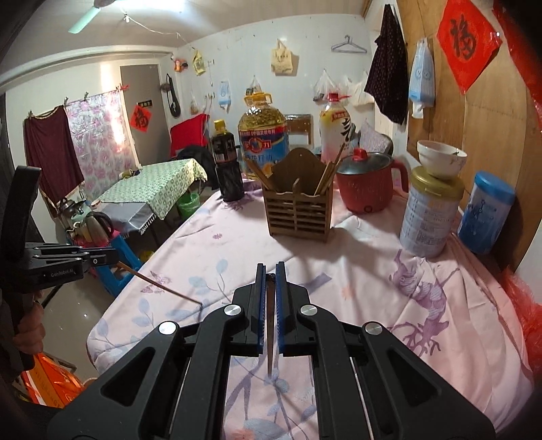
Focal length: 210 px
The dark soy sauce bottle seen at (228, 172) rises 0.226 m from the table.
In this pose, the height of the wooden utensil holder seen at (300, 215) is 0.108 m.
